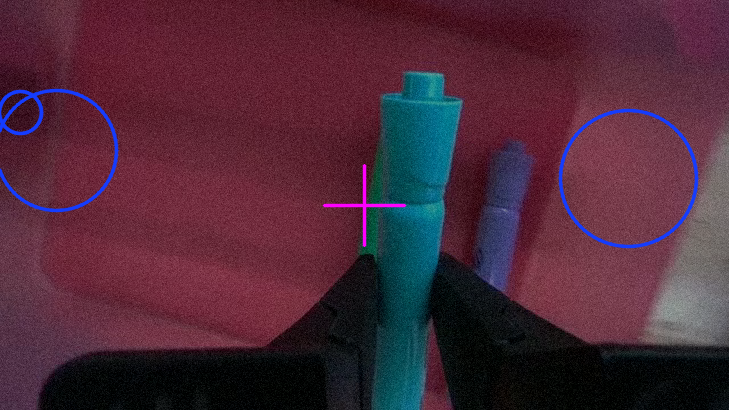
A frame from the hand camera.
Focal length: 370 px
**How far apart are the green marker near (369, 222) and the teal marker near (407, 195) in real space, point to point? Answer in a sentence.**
It's about 8.4 centimeters.

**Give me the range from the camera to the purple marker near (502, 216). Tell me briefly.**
Around 15.3 centimeters.

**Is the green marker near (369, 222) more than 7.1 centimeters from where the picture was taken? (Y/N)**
Y.

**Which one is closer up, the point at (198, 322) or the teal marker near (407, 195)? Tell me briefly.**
Looks like the teal marker near (407, 195).

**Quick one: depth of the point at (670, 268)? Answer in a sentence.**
The point at (670, 268) sits about 17.1 centimeters away.

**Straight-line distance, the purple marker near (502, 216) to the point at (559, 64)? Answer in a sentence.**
That's roughly 7.1 centimeters.

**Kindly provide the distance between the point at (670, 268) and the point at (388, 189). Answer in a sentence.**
They're about 16.4 centimeters apart.

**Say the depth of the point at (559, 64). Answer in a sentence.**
That's 15.8 centimeters.

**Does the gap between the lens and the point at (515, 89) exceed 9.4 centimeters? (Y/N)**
Y.

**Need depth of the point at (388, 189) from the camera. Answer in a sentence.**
I'd estimate 8.6 centimeters.

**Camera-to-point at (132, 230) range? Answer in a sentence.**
It's 17.8 centimeters away.

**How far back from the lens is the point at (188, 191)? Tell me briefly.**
Somewhere near 17.2 centimeters.

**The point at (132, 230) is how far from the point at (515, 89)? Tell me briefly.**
About 19.1 centimeters, straight-line.

